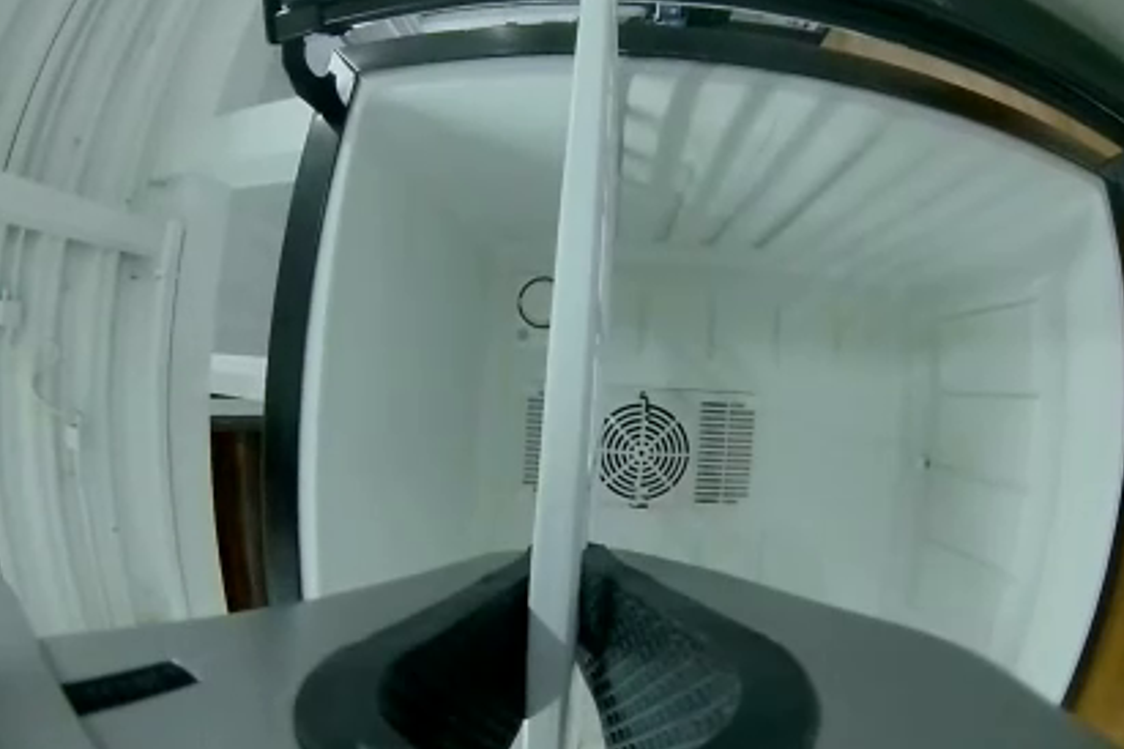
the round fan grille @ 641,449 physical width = 8.5 centimetres
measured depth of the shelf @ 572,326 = 9.3 centimetres
